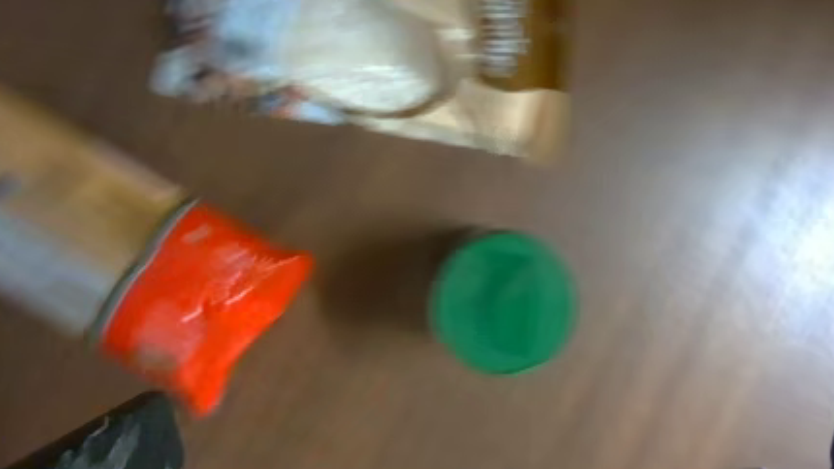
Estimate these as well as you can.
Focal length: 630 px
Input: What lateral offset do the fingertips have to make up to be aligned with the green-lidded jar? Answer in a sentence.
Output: Measured sideways from the fingers, the position of the green-lidded jar is 5 mm to the left.
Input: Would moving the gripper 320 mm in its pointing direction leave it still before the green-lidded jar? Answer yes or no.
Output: No.
